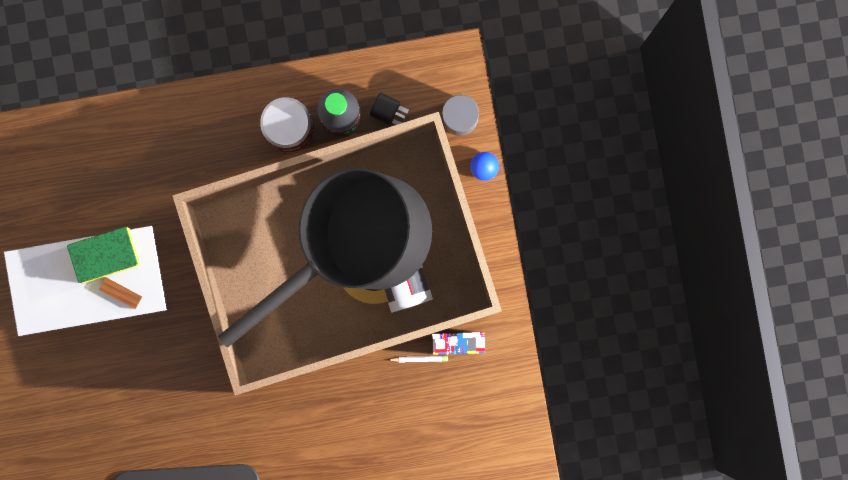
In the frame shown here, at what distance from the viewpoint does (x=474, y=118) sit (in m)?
3.70

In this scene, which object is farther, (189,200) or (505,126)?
(505,126)

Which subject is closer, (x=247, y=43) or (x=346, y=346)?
(x=346, y=346)

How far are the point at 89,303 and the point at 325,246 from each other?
349mm

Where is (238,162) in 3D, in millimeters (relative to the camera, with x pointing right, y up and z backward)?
(-278, 116, -3780)

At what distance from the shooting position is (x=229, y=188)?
12.030 ft

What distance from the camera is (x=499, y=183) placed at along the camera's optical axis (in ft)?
12.40

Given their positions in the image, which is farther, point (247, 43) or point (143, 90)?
point (247, 43)

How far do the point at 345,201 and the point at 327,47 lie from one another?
1019 mm

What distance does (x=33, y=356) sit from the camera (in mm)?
3771

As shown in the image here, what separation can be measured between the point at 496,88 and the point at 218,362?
1.07m

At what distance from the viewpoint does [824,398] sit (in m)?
4.60

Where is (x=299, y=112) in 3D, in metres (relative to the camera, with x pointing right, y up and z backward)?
(-0.181, 0.186, -3.673)

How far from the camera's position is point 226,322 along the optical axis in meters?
3.73

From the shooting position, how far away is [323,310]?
3769mm

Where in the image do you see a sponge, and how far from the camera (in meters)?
[103,255], 3.580 meters

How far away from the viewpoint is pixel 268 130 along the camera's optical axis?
3.67 meters

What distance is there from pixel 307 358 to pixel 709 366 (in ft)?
3.03

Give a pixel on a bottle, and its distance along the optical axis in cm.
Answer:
(339, 113), 355.1 cm
